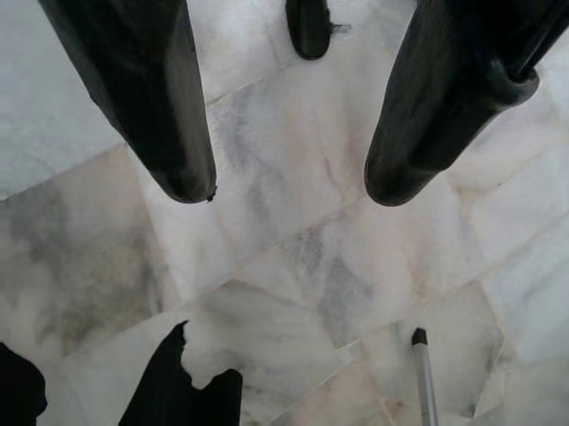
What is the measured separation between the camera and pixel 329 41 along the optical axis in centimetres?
61.3

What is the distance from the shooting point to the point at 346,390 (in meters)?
0.747

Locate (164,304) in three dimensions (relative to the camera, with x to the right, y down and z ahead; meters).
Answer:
(-0.234, 0.162, 0.684)

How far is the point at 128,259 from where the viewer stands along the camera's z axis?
2.173ft

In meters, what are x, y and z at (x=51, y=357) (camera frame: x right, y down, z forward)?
(-0.457, 0.265, 0.686)

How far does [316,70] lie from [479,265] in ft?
1.640

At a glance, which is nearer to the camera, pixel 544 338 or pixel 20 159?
pixel 20 159

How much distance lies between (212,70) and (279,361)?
1.874ft

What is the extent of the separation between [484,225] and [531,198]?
10.7 centimetres

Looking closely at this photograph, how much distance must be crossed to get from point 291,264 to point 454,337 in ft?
1.263

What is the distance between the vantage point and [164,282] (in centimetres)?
67.5

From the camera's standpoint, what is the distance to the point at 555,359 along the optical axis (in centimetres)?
78.2

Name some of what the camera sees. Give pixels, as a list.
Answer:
- dark cloth [178,390]

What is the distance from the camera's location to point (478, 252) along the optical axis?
0.708 m

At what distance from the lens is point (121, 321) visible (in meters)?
0.684

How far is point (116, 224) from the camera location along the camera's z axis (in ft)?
2.127
